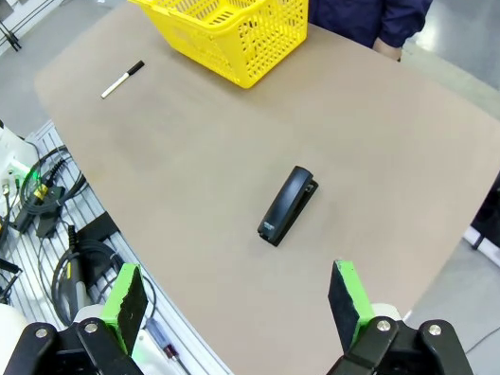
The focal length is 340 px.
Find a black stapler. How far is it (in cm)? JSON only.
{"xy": [300, 187], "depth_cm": 48.2}
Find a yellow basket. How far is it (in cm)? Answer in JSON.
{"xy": [226, 3], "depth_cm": 83.3}
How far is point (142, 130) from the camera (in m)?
0.705
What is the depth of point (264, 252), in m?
0.501
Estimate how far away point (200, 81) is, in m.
0.732
